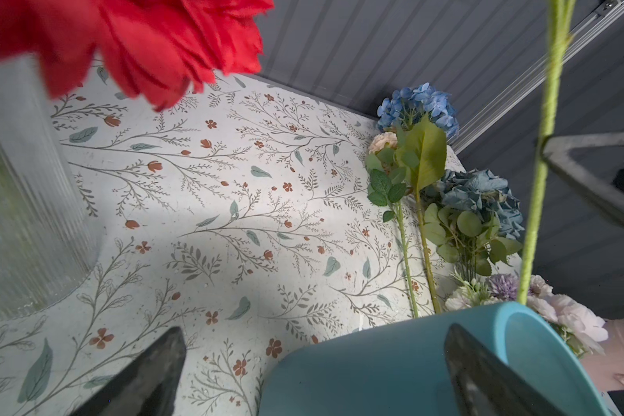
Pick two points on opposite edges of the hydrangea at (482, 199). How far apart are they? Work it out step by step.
Physical size: about 7.7 cm
Endpoints: (475, 213), (495, 176)
Apparent size = sqrt((495 - 475)^2 + (213 - 176)^2) = 42 px
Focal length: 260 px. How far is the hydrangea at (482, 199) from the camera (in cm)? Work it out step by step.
Distance = focal length * physical size / apparent size = 260 * 7.7 / 42 = 47.7 cm
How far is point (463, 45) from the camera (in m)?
0.60
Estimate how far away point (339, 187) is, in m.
0.45
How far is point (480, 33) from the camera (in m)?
0.58
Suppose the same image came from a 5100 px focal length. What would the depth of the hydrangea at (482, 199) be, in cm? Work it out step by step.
Distance = focal length * physical size / apparent size = 5100 * 7.7 / 42 = 935.0 cm
